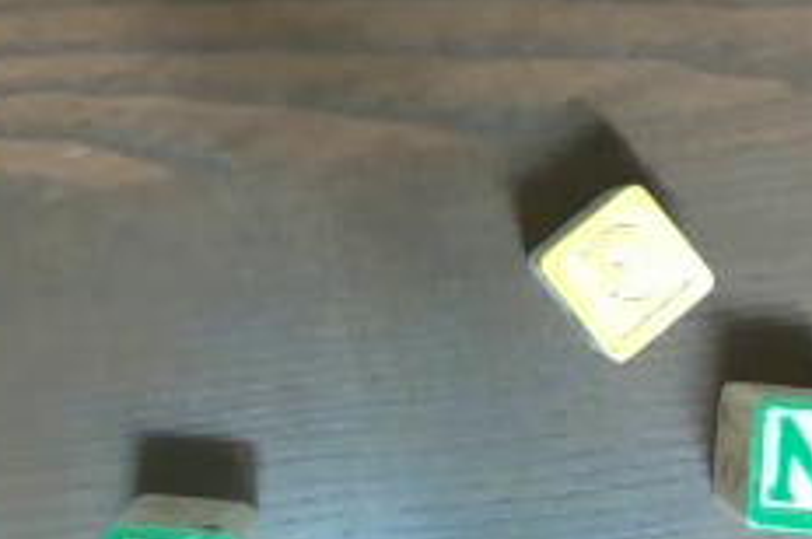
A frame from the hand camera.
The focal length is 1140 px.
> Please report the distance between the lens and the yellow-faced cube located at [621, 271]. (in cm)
26.0
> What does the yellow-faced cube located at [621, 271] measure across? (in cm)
3.1
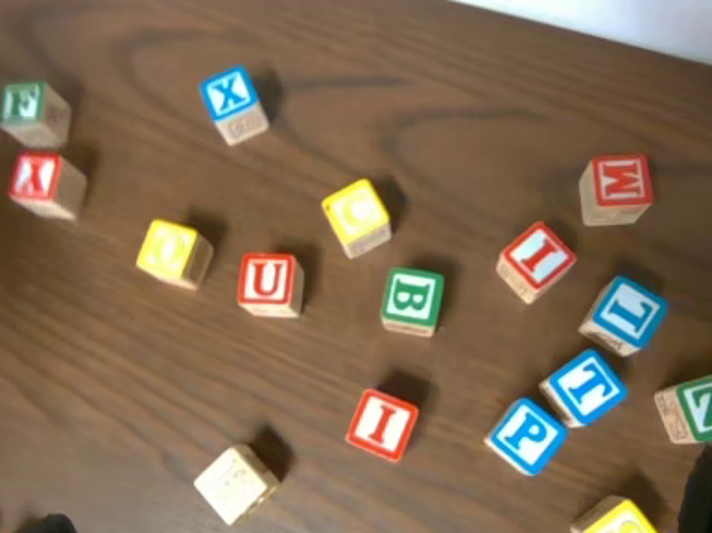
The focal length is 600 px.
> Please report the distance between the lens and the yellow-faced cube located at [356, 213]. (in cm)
33.8
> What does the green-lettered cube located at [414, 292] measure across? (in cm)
3.1
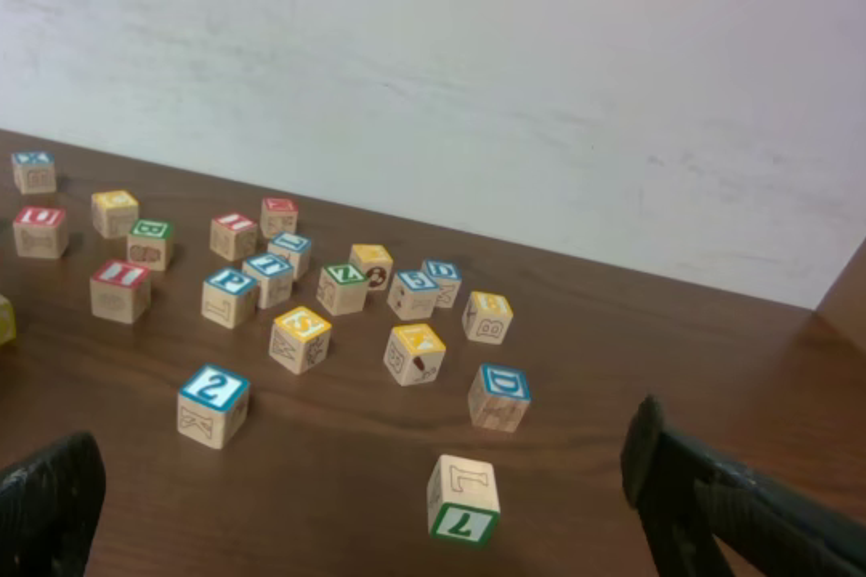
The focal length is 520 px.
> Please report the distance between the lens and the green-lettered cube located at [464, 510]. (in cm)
26.0
